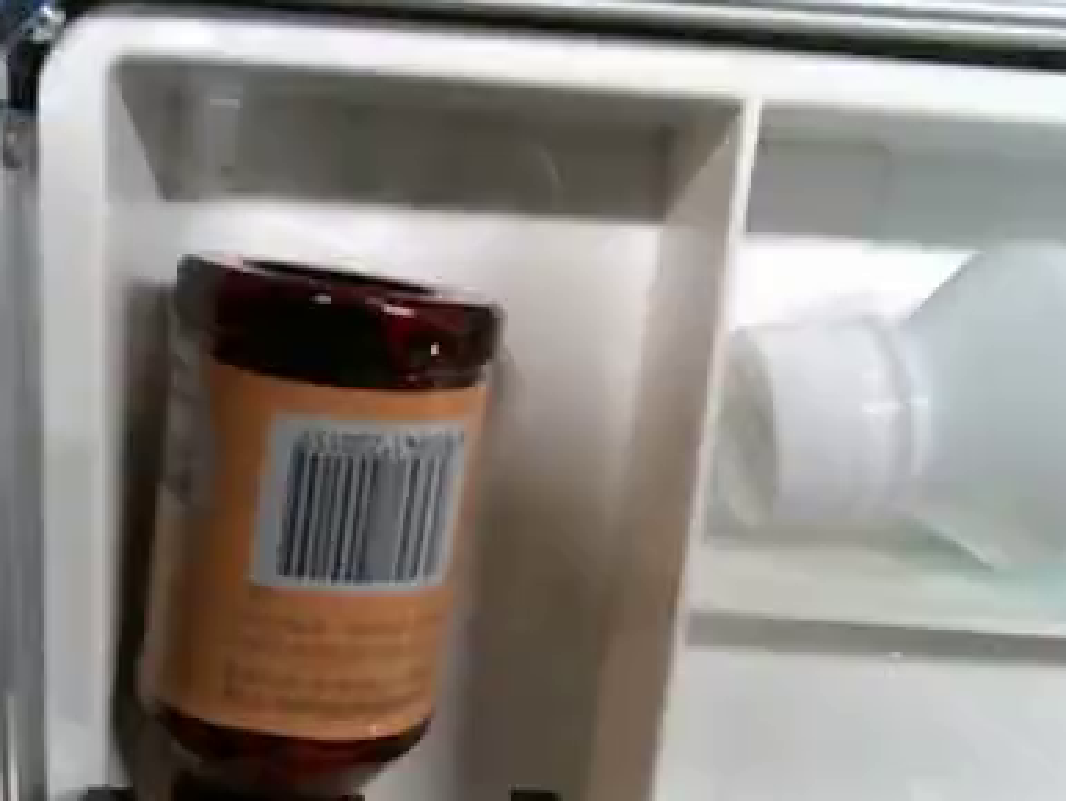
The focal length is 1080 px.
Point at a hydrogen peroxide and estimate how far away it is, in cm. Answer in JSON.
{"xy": [1025, 404], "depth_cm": 13.5}
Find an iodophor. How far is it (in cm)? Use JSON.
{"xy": [316, 562], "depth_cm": 13.3}
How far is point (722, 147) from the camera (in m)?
0.137
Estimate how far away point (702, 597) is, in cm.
15.9
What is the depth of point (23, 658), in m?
0.143
